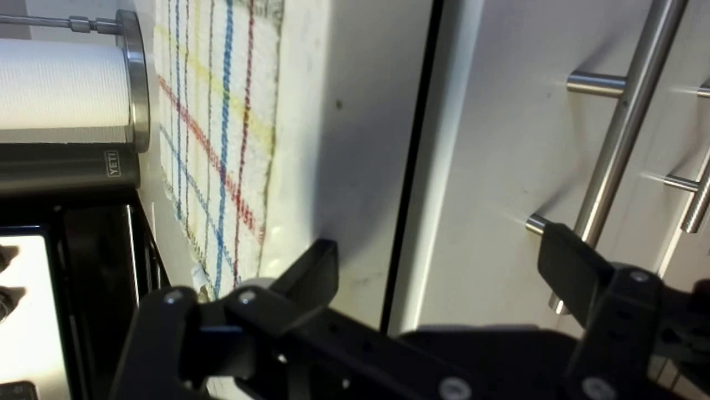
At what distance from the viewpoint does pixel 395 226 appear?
161mm

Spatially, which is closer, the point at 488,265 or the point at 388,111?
the point at 388,111

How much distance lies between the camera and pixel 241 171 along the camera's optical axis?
194 millimetres

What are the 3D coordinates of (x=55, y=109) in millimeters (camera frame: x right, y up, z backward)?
(-306, 93, -412)

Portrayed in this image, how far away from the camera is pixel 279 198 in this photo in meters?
0.16

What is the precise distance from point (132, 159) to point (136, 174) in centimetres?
2.1

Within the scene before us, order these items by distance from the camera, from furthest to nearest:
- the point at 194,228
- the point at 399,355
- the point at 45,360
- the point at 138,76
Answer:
the point at 45,360
the point at 138,76
the point at 194,228
the point at 399,355

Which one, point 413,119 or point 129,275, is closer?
point 413,119

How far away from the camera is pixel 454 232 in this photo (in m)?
0.17

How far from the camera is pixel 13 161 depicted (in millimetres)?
490

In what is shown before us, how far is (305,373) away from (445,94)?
103 mm

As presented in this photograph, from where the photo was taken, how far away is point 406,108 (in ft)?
0.47

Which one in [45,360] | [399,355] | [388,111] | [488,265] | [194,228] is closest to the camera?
[399,355]

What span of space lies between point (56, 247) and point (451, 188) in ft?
2.00

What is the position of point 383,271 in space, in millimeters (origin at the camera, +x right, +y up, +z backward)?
(10, -29, -166)

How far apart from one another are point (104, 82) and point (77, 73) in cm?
2.3

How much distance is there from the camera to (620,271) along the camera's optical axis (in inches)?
4.77

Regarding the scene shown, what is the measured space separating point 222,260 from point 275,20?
5.45 inches

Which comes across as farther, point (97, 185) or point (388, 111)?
point (97, 185)

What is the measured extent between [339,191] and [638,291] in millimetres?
93

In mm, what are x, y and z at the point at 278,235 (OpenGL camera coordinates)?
(-32, -14, -164)

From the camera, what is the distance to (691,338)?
0.368 ft

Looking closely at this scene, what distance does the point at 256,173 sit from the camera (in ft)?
0.58
